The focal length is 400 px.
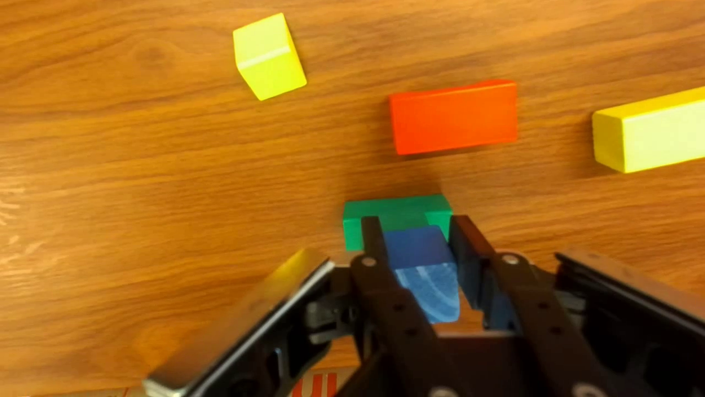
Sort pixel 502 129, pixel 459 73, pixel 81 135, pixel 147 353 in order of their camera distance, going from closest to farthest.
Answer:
1. pixel 502 129
2. pixel 459 73
3. pixel 81 135
4. pixel 147 353

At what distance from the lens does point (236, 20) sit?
219 millimetres

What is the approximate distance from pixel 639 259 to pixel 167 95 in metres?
0.301

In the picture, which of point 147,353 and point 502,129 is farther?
point 147,353

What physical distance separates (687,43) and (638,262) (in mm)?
127

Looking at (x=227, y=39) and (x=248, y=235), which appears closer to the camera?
(x=227, y=39)

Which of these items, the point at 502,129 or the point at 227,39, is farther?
the point at 227,39

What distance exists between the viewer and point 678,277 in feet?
0.828

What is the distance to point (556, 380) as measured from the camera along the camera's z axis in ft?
0.238

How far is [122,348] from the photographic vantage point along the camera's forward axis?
28.9 cm

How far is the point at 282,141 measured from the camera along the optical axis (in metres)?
0.238

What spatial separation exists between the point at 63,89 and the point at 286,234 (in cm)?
15.4

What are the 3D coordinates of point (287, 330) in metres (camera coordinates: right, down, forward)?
(-0.016, 0.033, 0.100)

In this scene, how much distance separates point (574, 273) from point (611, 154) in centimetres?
12.7

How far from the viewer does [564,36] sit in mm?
213

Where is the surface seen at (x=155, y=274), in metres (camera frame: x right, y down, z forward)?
(-0.131, 0.050, 0.269)

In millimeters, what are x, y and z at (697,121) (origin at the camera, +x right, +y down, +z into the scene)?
(167, -38, 195)

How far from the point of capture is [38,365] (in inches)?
11.71

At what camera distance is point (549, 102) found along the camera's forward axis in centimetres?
22.4

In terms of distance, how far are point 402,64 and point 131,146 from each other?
167mm

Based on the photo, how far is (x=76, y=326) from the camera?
11.22 inches

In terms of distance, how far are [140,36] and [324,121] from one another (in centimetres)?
11.2

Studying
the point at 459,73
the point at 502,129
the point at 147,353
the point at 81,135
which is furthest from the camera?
the point at 147,353
